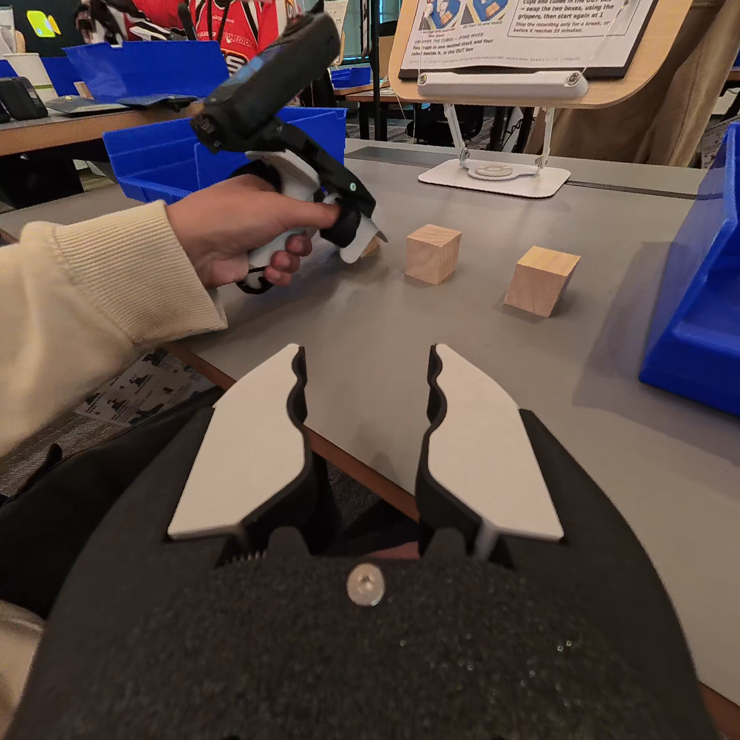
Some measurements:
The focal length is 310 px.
Order the white stand at (494, 176) and the blue bin at (705, 312) by distance to the camera: which is closest?

the blue bin

Tell me which of pixel (714, 173) and pixel (213, 466) sits nearer to the lens.

pixel (213, 466)

Give me the direct distance from the grey table at (400, 332) to the white stand at (494, 176).

17.0 inches

